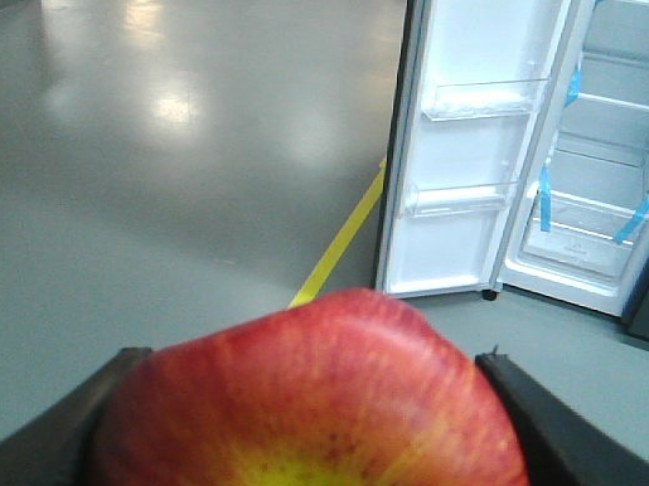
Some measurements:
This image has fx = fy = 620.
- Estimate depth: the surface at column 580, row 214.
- From the viewpoint of this photo, the surface at column 580, row 214 is 1.74 metres away.
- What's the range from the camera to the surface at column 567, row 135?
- Seen from the camera, the surface at column 567, row 135 lies at a depth of 2.01 metres.
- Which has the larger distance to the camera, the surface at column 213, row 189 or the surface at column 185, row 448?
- Of the surface at column 213, row 189 and the surface at column 185, row 448, the one farther from the camera is the surface at column 213, row 189.
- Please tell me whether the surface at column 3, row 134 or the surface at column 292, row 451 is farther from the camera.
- Of the surface at column 3, row 134 and the surface at column 292, row 451, the one with the larger depth is the surface at column 3, row 134.
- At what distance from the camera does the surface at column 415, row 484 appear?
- Relative to the camera, the surface at column 415, row 484 sits at a depth of 0.08 metres.
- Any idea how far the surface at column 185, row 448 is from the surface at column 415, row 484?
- A straight line from the surface at column 185, row 448 to the surface at column 415, row 484 would be 0.03 metres long.
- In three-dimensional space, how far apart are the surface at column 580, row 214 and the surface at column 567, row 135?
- The distance from the surface at column 580, row 214 to the surface at column 567, row 135 is 0.39 metres.
